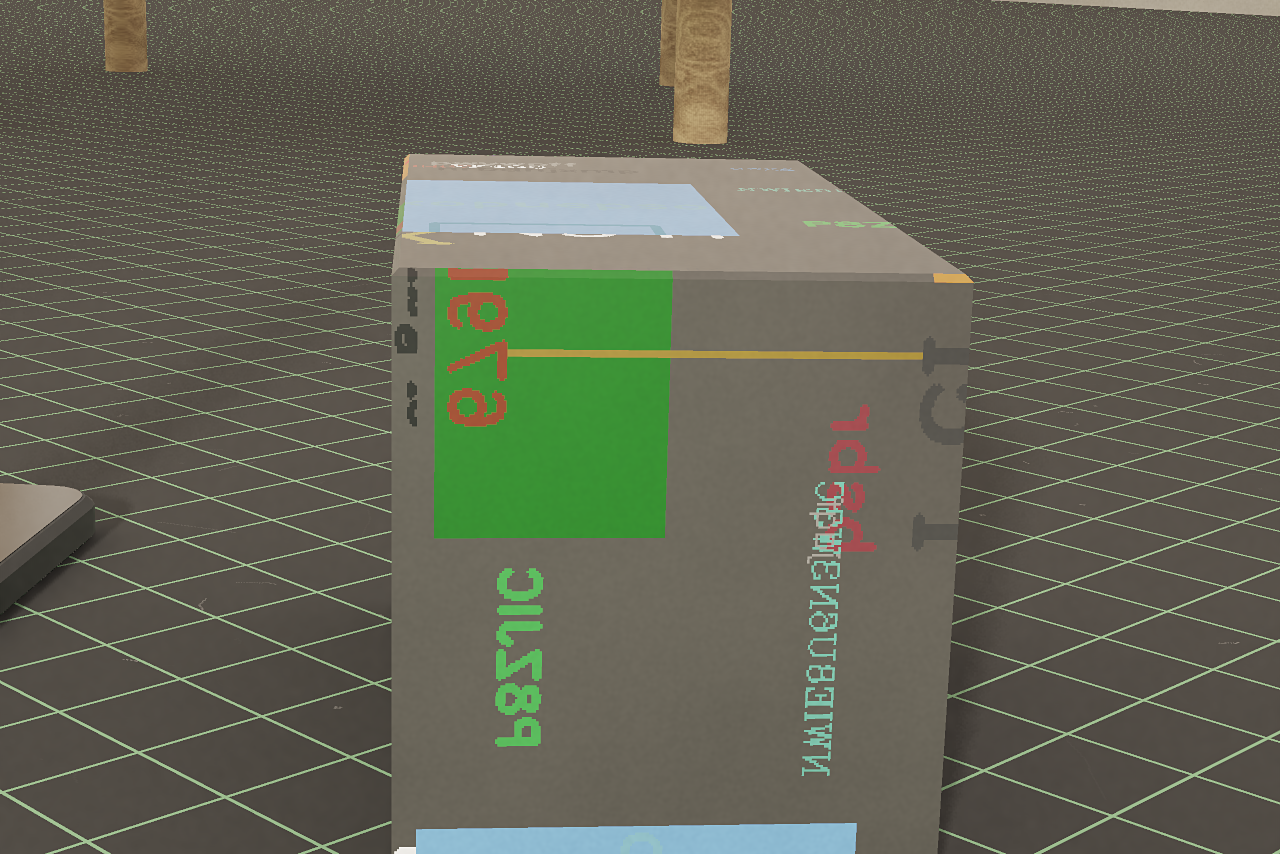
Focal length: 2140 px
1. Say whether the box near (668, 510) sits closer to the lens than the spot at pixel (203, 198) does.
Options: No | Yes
Yes
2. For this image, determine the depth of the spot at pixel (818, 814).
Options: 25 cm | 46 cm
25 cm
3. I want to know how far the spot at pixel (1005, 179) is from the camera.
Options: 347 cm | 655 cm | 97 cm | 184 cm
97 cm
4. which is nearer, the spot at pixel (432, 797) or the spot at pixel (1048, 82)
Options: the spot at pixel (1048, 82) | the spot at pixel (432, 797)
the spot at pixel (432, 797)
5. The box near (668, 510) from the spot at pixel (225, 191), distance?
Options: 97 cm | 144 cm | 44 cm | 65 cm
65 cm
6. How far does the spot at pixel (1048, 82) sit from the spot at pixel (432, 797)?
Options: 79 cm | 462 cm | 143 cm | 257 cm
143 cm
